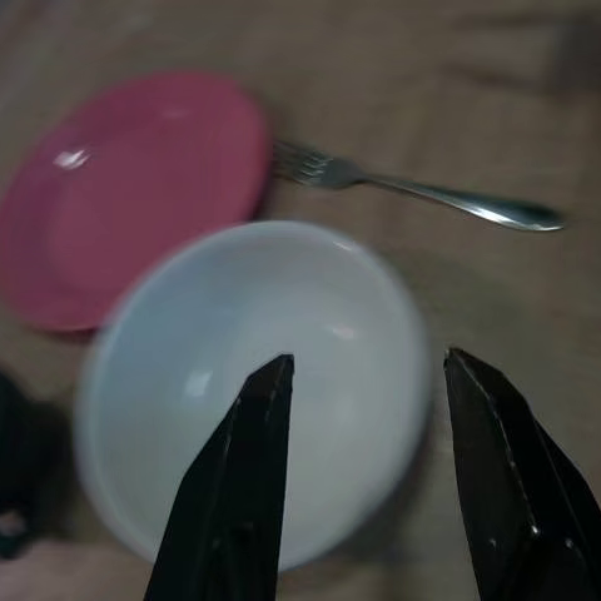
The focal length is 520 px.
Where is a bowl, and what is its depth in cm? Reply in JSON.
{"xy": [261, 291], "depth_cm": 26.8}
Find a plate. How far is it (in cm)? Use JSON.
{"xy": [58, 232], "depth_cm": 34.7}
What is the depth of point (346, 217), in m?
0.300
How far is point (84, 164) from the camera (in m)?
0.378
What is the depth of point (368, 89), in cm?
34.9
